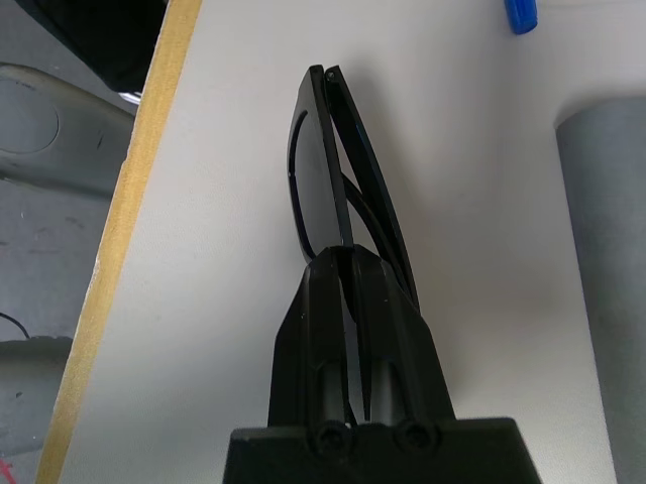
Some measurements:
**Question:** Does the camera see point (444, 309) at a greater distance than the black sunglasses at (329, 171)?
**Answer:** Yes

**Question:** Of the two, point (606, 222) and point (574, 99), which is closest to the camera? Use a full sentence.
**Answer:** Of point (606, 222) and point (574, 99), the camera is closer to point (606, 222).

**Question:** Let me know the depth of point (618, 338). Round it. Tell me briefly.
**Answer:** From the lens, point (618, 338) is about 14 cm away.

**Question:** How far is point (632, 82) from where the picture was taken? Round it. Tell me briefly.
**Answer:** The z-distance from the camera to point (632, 82) is 18 cm.

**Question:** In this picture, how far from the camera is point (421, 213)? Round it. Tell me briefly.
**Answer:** Point (421, 213) is at a depth of 17 cm.

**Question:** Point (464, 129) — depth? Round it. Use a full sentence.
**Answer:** The distance between the camera and point (464, 129) comes out to 17 cm.

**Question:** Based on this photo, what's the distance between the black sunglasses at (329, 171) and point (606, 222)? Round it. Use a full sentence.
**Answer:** A string stretched from the black sunglasses at (329, 171) to point (606, 222) would measure 11 cm.

